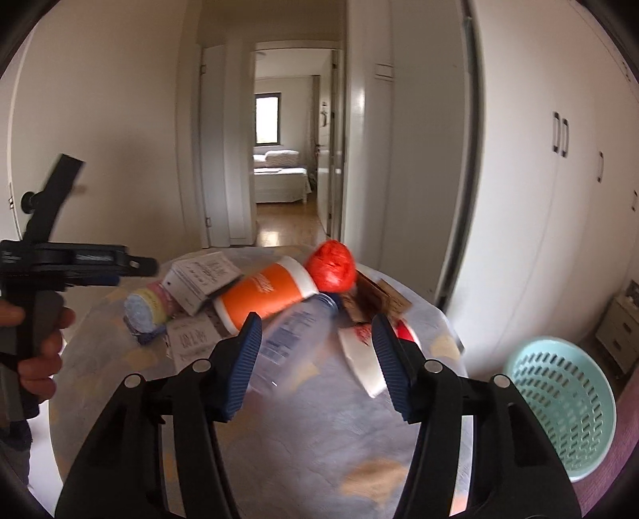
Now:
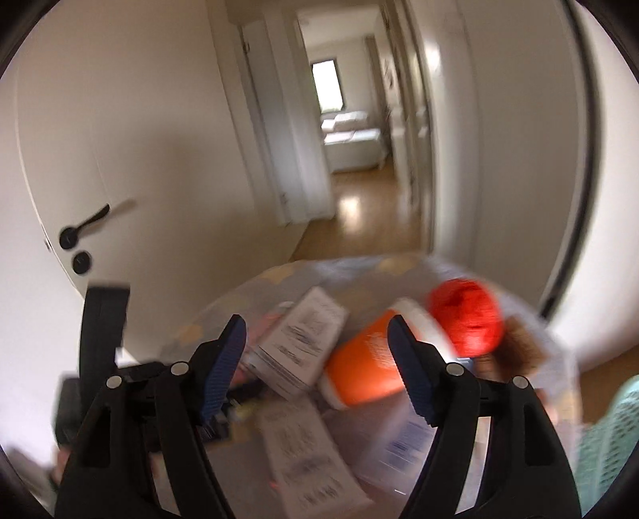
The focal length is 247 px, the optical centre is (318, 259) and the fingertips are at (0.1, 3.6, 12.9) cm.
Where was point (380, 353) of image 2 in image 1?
[261, 282]
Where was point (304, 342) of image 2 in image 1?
[207, 274]
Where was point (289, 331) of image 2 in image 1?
[196, 264]
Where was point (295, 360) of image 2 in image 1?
[198, 279]
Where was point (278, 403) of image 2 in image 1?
[183, 319]
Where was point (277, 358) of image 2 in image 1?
[186, 273]
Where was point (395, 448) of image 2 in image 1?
[268, 344]
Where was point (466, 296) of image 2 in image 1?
[327, 247]
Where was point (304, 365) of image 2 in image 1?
[205, 284]
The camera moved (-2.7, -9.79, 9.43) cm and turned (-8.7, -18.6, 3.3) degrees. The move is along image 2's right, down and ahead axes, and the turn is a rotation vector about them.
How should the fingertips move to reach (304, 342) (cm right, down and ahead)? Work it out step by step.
Same point in image 1: (207, 274)
Lens distortion: small
Corrected for the turn = (207, 274) rotated by (8.7, 18.6, -3.3) degrees = (294, 240)
Disparity in y = 240 - 342 = -102 px
Pixels from centre = 240 - 259 = -19 px
Depth = (focal length · move down - pixels from centre · move ahead) / disparity = (247 · (-9.79) - (-19) · 9.43) / (-102) = (-2418.13 - (-179.17)) / (-102) = -2238.96 / (-102) = 22.0 cm
Right of the camera ≈ -1.3 cm
Down from the camera ≈ 7.8 cm
Offset = (right, down, depth) - fingertips = (-1.3, 7.8, 22.0) - (0.1, 3.6, 12.9) = (-1.4, 4.2, 9.1) cm
Between the fingers? no
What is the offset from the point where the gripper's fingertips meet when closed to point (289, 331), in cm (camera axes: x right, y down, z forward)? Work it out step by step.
Same point in image 1: (196, 264)
Lens distortion: small
Corrected for the turn = (196, 264) rotated by (8.7, 18.6, -3.3) degrees = (284, 232)
Disparity in y = 232 - 331 = -99 px
Pixels from centre = 232 - 259 = -27 px
Depth = (focal length · move down - pixels from centre · move ahead) / disparity = (247 · (-9.79) - (-27) · 9.43) / (-99) = (-2418.13 - (-254.61)) / (-99) = -2163.52 / (-99) = 21.9 cm
Right of the camera ≈ -2.7 cm
Down from the camera ≈ 6.6 cm
Offset = (right, down, depth) - fingertips = (-2.7, 6.6, 21.9) - (0.1, 3.6, 12.9) = (-2.8, 3.0, 9.0) cm
Between the fingers? no
